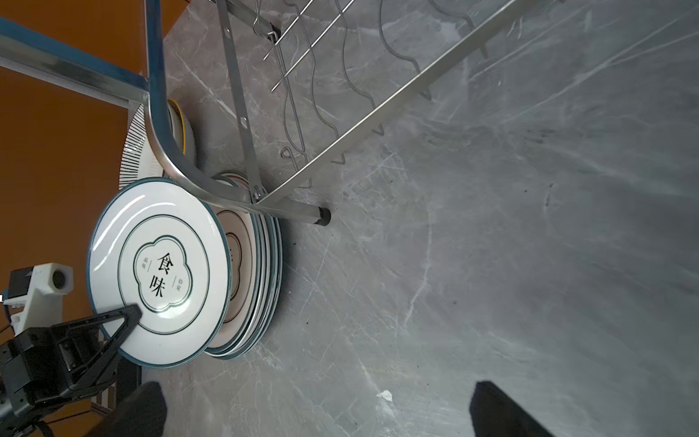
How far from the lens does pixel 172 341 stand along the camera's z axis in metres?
0.295

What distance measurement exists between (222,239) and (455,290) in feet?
0.671

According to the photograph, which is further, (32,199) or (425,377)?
(32,199)

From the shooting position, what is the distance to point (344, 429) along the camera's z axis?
0.836 ft

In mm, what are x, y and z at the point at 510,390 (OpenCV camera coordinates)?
(96, 98, 191)

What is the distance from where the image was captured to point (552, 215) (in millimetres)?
190

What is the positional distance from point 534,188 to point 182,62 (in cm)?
58.8

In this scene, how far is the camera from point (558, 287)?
184 mm

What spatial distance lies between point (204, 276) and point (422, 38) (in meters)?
0.280

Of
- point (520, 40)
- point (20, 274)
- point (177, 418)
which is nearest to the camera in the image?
point (520, 40)

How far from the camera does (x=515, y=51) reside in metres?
0.212

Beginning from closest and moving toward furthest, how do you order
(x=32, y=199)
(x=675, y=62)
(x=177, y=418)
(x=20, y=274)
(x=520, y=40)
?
1. (x=675, y=62)
2. (x=520, y=40)
3. (x=20, y=274)
4. (x=177, y=418)
5. (x=32, y=199)

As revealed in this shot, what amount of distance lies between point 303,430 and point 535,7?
35.9 centimetres

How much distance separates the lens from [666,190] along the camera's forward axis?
165 mm

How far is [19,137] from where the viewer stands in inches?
22.45

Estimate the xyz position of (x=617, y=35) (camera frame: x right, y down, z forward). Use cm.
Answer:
(14.6, -9.3, 18.3)

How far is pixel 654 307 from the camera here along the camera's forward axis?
0.531 feet

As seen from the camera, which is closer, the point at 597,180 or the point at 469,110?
the point at 597,180

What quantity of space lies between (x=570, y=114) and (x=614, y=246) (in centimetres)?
7.4

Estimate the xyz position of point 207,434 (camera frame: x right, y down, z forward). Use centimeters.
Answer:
(-18.4, 26.1, 37.0)

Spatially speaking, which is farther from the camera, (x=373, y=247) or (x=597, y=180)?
(x=373, y=247)

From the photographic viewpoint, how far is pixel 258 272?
0.910 feet

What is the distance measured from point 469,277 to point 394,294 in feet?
0.188
